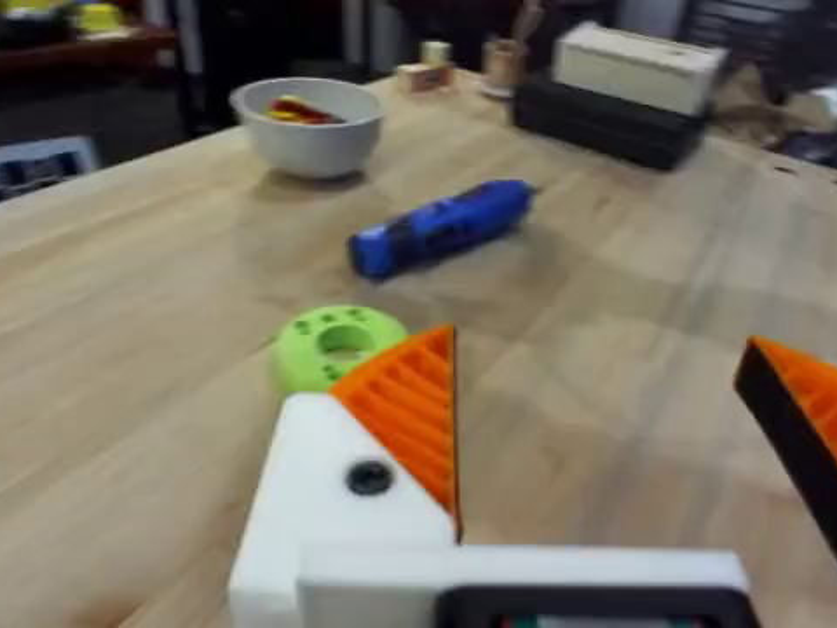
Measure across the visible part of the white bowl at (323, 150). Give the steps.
Actual size ≈ 12.6 cm
Edges: (246, 128), (379, 128)
Size in pixels = 379 − 246 = 133 px
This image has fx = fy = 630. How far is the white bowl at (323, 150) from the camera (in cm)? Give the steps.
Depth = focal length × actual size / size in pixels = 630 × 12.6 / 133 = 59.7 cm
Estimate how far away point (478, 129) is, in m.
0.836
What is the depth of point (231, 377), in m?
0.409
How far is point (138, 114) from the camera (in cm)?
309.9
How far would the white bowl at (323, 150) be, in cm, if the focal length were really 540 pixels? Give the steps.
Depth = focal length × actual size / size in pixels = 540 × 12.6 / 133 = 51.2 cm
